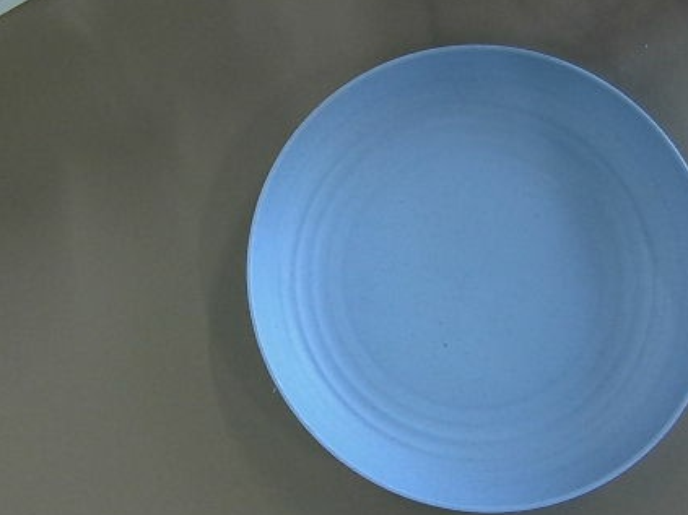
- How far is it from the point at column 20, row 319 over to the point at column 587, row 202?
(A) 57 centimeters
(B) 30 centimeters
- (B) 30 centimeters
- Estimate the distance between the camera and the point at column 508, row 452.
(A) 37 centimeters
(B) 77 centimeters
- (A) 37 centimeters
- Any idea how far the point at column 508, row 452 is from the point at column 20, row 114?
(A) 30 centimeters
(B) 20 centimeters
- (A) 30 centimeters
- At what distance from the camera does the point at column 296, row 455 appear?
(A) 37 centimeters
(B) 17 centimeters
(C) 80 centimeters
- (A) 37 centimeters
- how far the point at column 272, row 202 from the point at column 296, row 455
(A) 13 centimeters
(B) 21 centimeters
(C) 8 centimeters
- (A) 13 centimeters
